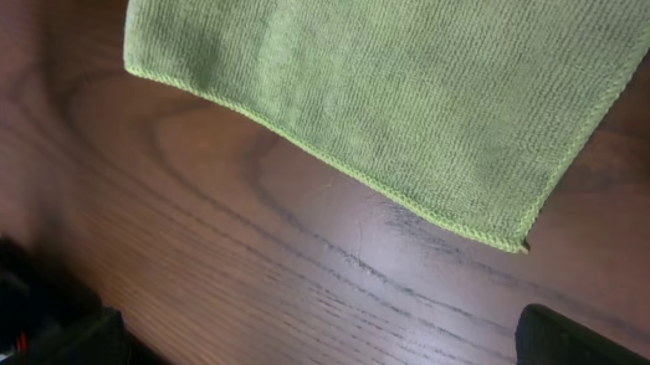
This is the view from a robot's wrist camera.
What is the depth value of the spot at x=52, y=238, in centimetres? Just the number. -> 36.1
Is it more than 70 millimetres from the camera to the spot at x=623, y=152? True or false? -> true
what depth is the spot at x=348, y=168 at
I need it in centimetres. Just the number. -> 18.7
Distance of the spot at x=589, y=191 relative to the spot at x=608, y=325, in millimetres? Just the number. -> 48
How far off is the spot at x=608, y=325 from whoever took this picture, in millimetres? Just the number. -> 143
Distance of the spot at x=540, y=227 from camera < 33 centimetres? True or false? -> true
